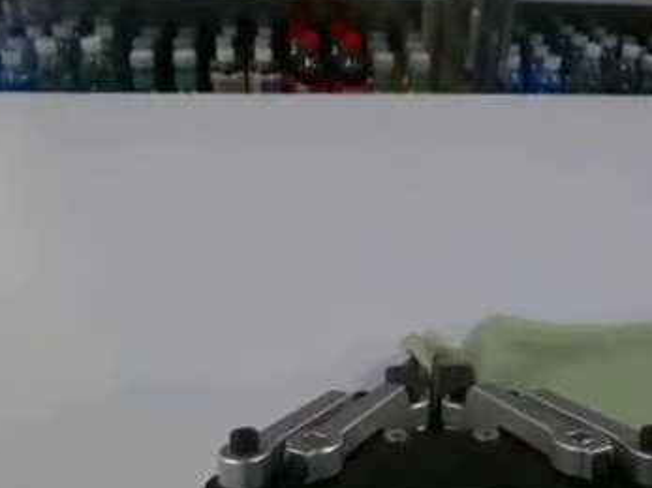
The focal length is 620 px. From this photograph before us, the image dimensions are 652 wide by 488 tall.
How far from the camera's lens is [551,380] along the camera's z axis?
224mm

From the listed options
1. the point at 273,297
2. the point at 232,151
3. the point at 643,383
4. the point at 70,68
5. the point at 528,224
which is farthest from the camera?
the point at 70,68

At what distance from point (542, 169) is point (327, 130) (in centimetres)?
13.4

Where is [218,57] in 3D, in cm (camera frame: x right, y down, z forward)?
(-18.9, -33.4, 112.4)

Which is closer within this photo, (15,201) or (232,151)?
(15,201)

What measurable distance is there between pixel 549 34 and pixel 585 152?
1033 mm

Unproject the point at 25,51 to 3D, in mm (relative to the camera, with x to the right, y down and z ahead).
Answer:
(-514, -332, 1112)

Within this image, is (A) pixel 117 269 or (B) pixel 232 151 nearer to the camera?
(A) pixel 117 269

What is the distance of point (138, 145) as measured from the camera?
370mm

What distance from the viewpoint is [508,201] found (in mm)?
326

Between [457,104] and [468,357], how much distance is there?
24.0cm

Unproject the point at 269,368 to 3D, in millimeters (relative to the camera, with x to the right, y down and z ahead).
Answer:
(-20, 46, 235)

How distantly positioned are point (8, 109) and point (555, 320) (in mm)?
350

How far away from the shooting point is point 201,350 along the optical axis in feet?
0.794

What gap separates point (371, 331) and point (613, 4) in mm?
1372

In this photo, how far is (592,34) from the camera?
123.8 cm

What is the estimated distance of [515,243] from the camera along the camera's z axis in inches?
11.65

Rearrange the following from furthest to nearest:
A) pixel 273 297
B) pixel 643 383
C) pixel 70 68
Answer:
pixel 70 68 → pixel 273 297 → pixel 643 383

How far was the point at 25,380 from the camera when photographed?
9.11 inches

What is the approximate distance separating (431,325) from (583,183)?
15.6 centimetres

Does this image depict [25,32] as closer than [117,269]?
No

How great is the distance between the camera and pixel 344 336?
24.7 cm

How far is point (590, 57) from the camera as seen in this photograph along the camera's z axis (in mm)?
1146
